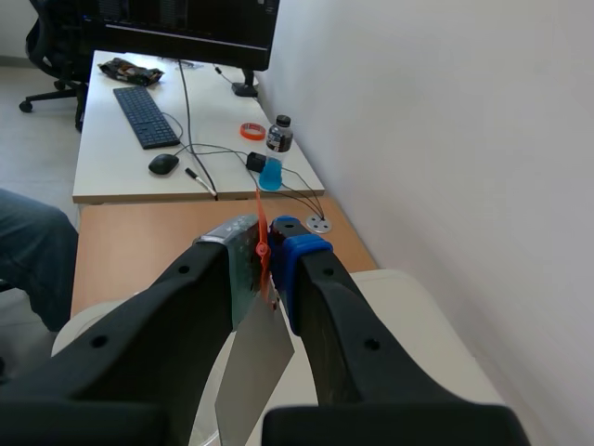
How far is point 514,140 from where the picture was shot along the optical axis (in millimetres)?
600

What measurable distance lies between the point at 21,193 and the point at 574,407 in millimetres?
2242

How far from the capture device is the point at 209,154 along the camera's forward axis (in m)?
1.141

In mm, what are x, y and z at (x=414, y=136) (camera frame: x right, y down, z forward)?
(251, -189, 811)

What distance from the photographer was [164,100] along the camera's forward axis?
133.9 centimetres

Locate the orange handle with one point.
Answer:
(261, 232)

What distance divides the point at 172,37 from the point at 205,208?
635 mm

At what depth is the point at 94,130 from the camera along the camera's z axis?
3.616 feet

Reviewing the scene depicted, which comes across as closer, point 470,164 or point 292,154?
point 470,164

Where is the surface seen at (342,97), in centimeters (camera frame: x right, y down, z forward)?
(11.9, -36.3, 106.5)

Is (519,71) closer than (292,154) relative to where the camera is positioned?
Yes

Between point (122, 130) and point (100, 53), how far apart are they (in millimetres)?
616

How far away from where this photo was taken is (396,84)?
0.853 m

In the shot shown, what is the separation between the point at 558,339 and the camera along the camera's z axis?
21.82 inches

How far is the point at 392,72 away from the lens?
0.864 m

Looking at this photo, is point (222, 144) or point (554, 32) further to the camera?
point (222, 144)

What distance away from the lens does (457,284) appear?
0.729 m

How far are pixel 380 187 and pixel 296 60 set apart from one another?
68.5 centimetres
